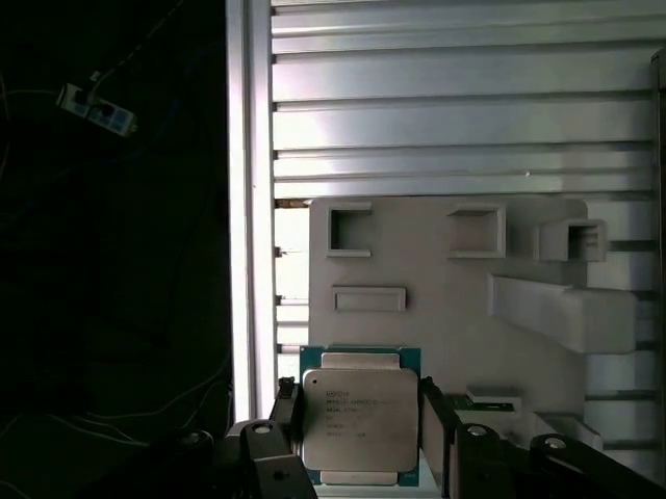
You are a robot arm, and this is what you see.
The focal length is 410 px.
greater camera distance (point (461, 431), point (662, 225)) ... Point (662, 225)
more distant of point (381, 253) / the cpu near (361, 411) ... Point (381, 253)
the fixture plate near (437, 333) camera range ... 324 mm
est. distance the fixture plate near (437, 333) to point (295, 370) ... 119 mm
Euclidean distance the cpu near (361, 411) to point (381, 253) ... 189 mm
point (93, 58) range from camera ... 1185 mm
point (608, 214) range from camera ... 322 mm
point (295, 370) z-depth ... 338 mm
